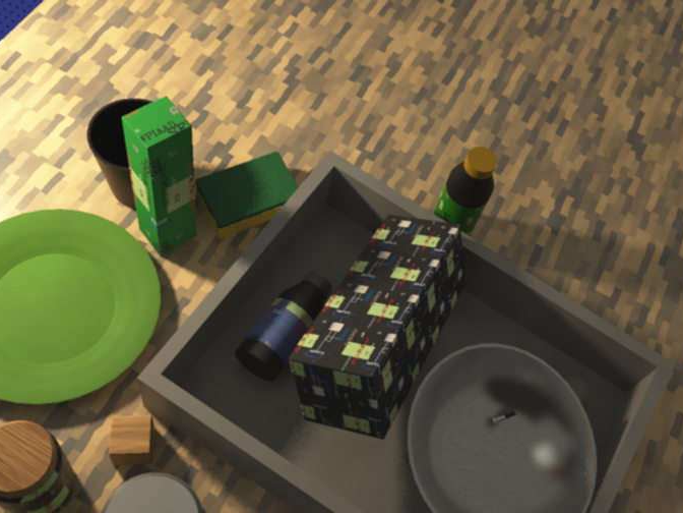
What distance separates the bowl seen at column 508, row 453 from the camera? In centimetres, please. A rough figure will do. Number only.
78
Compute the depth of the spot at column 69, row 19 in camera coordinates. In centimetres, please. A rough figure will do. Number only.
100
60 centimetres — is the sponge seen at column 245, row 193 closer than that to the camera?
Nope
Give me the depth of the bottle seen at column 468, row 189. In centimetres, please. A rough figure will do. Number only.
84
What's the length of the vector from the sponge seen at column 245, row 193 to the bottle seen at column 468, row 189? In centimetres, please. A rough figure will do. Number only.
23
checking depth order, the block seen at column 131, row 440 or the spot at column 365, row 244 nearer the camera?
block seen at column 131, row 440
